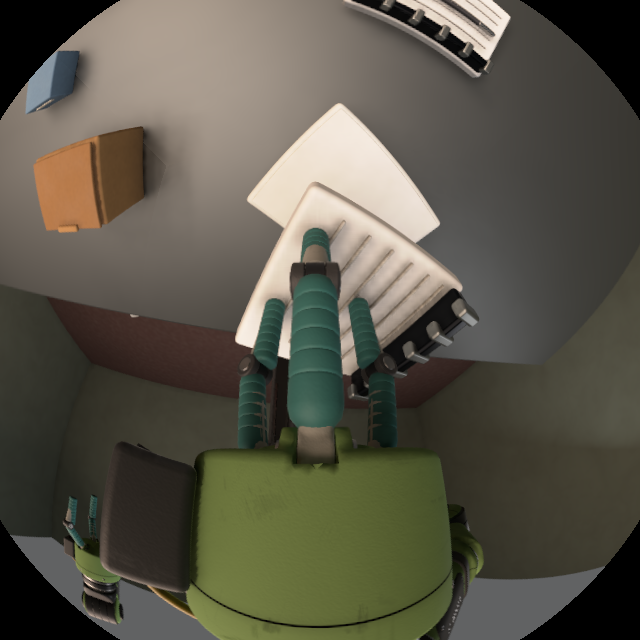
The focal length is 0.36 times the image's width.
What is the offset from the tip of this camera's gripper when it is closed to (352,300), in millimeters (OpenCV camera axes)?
(23, 1, 14)

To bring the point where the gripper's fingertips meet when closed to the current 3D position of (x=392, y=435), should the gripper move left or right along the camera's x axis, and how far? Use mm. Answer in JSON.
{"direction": "right", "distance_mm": 33}

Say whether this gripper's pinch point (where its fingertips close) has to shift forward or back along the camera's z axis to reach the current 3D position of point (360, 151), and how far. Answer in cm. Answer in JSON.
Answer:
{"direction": "forward", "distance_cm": 4.0}

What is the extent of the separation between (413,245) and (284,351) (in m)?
0.13

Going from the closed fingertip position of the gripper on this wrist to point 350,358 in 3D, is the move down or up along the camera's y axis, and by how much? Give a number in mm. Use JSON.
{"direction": "down", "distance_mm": 48}

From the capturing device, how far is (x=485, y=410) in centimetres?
183.8

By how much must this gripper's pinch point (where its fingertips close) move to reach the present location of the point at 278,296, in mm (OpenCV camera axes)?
(-25, -2, 15)

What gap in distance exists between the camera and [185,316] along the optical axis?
40.9 cm

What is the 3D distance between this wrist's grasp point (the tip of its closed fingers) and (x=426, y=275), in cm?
7.2

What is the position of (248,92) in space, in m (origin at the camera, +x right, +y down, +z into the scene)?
(-0.080, -0.255, 0.154)

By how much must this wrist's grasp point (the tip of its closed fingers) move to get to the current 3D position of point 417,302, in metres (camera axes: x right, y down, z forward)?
(0.073, 0.001, 0.022)

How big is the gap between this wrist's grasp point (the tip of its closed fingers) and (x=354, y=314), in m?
0.03

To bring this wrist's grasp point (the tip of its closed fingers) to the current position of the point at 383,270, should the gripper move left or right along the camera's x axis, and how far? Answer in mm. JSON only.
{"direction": "right", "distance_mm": 41}

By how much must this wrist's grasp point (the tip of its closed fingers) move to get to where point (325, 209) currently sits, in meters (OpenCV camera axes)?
(0.005, -0.042, -0.027)

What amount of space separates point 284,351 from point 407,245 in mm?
128

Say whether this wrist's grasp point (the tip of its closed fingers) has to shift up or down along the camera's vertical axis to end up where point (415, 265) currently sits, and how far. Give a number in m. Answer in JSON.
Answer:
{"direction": "up", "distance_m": 0.021}

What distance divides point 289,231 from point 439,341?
0.12m

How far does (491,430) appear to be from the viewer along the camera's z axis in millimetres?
1681

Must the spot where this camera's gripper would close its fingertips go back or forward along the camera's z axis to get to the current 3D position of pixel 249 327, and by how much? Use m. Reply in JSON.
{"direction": "forward", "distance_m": 0.036}

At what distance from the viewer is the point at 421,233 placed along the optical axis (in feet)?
0.78
